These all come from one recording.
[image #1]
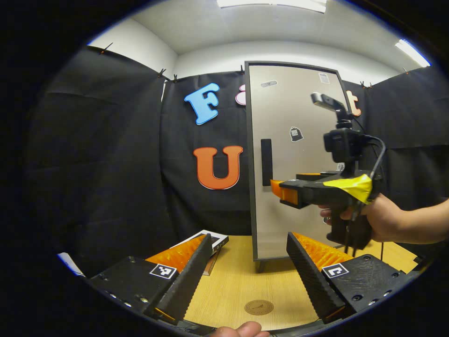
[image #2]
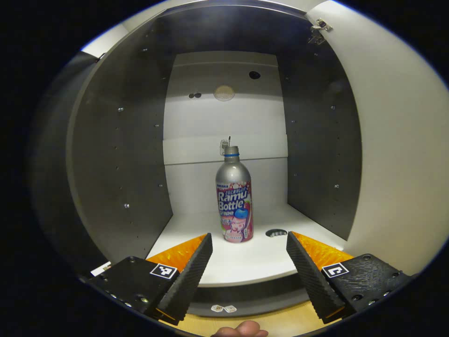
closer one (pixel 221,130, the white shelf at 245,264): the white shelf at 245,264
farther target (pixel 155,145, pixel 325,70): pixel 155,145
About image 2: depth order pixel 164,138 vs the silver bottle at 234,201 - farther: pixel 164,138
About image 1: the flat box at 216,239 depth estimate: 638 mm
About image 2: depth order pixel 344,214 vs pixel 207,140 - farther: pixel 207,140
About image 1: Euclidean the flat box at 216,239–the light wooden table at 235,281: 248 mm
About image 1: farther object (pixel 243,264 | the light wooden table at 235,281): pixel 243,264
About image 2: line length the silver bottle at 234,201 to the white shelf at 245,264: 113 mm
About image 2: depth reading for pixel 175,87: 355 mm
